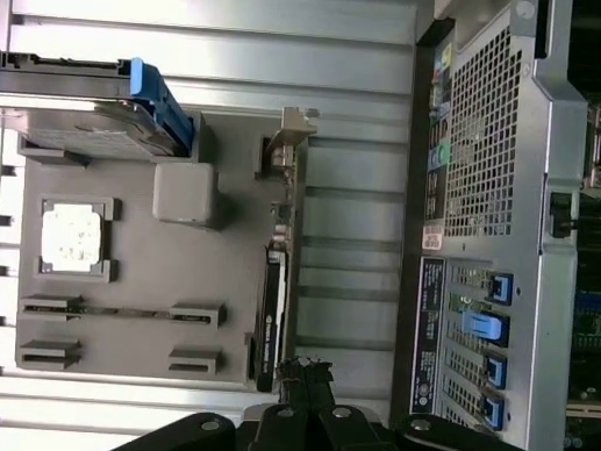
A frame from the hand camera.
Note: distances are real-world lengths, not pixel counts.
The distance from the spot at pixel [210, 185] to the spot at pixel [350, 285] is 0.184 metres.
The spot at pixel [59, 342] sits 0.341 metres from the camera.
As far as I can tell, the spot at pixel [285, 62] is 0.369 metres from the camera.
